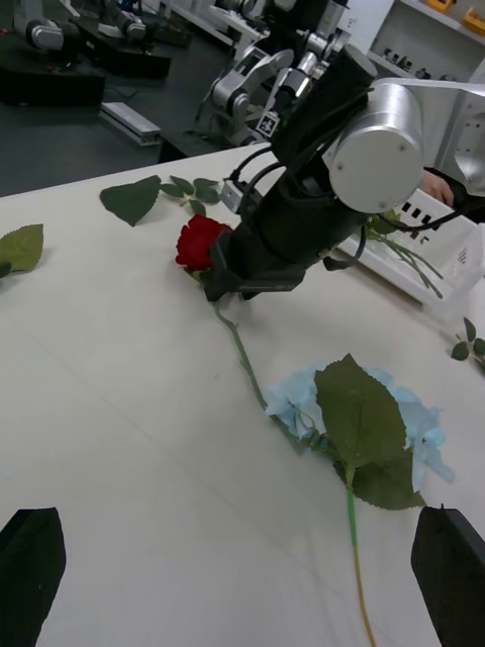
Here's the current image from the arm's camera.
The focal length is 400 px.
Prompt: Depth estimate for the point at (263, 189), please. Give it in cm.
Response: The depth is 80.0 centimeters.

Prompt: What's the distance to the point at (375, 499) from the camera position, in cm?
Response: 37.4 centimeters or so.

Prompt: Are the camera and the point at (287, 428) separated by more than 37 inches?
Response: No

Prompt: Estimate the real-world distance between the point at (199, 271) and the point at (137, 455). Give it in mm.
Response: It's about 259 millimeters.

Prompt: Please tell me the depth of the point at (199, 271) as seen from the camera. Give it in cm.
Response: Roughly 50.8 centimeters from the viewpoint.

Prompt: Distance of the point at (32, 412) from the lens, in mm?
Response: I'd say 310 millimeters.

